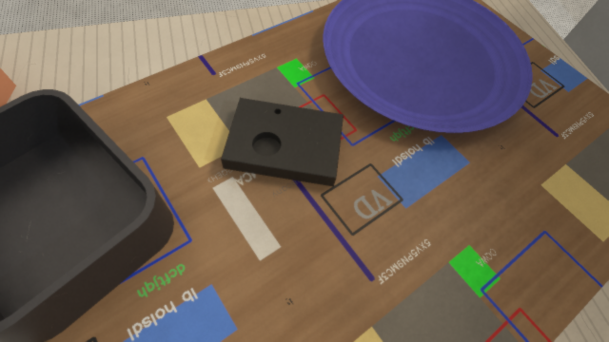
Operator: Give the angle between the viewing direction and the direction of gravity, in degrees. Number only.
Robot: 29
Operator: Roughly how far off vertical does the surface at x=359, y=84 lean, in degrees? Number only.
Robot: 70
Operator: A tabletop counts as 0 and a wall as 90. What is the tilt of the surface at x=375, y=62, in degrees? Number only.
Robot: 0
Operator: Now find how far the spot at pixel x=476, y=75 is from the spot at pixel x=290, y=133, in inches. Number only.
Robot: 8
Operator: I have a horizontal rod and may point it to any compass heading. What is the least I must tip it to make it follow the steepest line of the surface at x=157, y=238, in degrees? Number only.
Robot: 90
